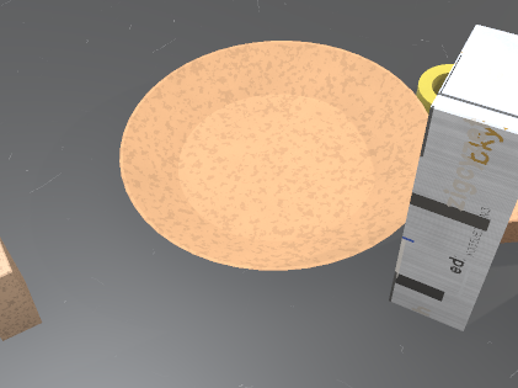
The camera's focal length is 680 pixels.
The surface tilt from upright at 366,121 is 61°.
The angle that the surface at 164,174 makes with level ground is 30°.
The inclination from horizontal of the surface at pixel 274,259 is 32°.
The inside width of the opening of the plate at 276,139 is 0.210 meters.
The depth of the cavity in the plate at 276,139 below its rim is 0.021 meters.
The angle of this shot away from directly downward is 40°.
